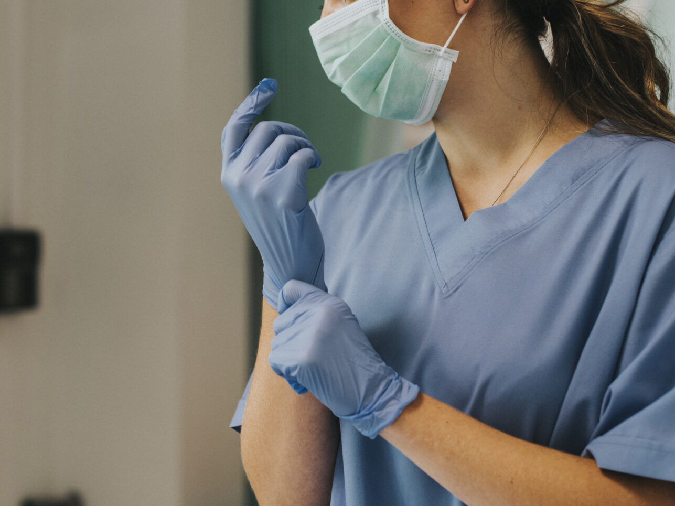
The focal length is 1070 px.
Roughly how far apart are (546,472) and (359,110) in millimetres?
1768

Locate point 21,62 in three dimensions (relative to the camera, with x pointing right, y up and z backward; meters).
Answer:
(-0.71, 0.43, -2.35)

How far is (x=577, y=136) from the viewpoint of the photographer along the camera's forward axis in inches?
43.6

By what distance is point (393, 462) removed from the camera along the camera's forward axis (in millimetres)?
1069

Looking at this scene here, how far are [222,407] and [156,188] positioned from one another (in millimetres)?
558

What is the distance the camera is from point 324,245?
113 cm

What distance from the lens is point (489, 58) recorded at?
110cm

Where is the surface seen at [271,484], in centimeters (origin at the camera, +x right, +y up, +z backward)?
(-7, -24, -112)

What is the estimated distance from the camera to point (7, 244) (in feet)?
7.49

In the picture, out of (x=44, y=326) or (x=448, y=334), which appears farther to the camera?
(x=44, y=326)

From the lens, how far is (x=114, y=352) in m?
2.45

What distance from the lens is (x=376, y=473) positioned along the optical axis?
108 centimetres

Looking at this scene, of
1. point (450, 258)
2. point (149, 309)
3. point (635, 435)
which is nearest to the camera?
point (635, 435)

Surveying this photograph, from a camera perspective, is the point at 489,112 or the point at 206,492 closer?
the point at 489,112

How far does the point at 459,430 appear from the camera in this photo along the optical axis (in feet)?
3.04

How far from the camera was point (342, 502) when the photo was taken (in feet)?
3.62

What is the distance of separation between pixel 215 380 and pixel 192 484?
0.79 ft

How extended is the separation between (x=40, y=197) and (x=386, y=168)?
4.64ft

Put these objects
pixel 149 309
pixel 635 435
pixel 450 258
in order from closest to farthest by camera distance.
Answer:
pixel 635 435 < pixel 450 258 < pixel 149 309

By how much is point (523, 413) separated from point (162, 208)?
1.53 m

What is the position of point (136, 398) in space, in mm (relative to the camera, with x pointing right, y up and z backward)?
(-460, -333, -2433)

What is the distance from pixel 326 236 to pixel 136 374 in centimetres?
131

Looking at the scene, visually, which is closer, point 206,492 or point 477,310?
point 477,310
